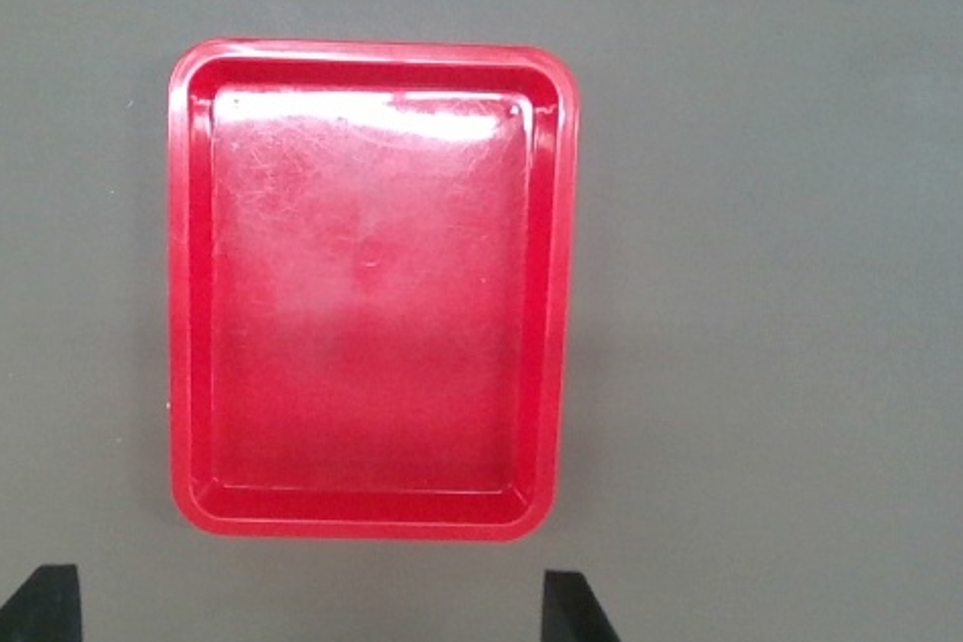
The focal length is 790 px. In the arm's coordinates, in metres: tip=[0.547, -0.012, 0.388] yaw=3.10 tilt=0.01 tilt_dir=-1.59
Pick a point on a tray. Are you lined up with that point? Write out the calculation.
Tray: at (372, 196)
Spot straight below the gripper: (350, 326)
Offset right in the image ≈ 0.017 m
Offset up in the image ≈ 0.091 m
Image right, in the arm's axes = (cos(yaw), sin(yaw)) = (cos(3.10), sin(3.10)) = (-0.999, 0.042)
Image up, in the arm's axes = (-sin(yaw), cos(yaw)) = (-0.042, -0.999)
Move = offset right × image right + offset up × image up = 0.017 × (-0.999, 0.042) + 0.091 × (-0.042, -0.999) = (-0.021, -0.090) m
Target = tip + move = (0.547, -0.012) + (-0.021, -0.090) = (0.526, -0.102) m
Length of the move = √((-0.021)² + (-0.090)²) = 0.092 m
Lined up (within 0.02 m)? 0.092 ≥ 0.02, so no
